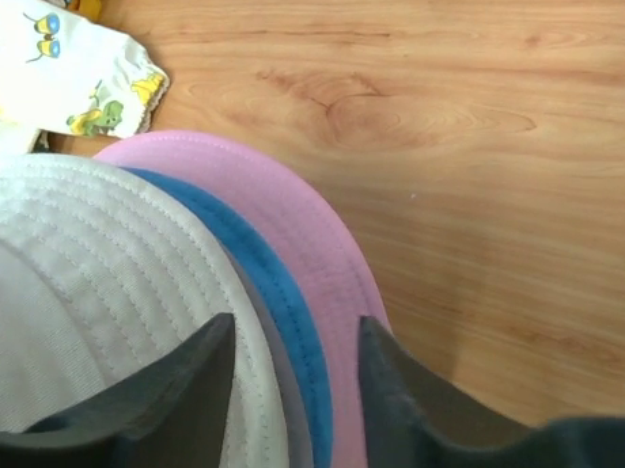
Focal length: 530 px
Query: Which object lies further away from the lens, the point at column 458, row 45 or the point at column 208, row 84?
Result: The point at column 208, row 84.
Query: Find the distance between the point at column 406, row 269 and the point at column 208, row 84. (Unit: inches)
Result: 10.5 inches.
Query: From where the camera sits, does the point at column 245, row 394 lie nearer than the point at column 560, row 41? Answer yes or no.
Result: Yes.
Query: What's the z-distance of the point at column 406, row 269 from the camera? (Unit: inches)
Result: 12.9 inches.
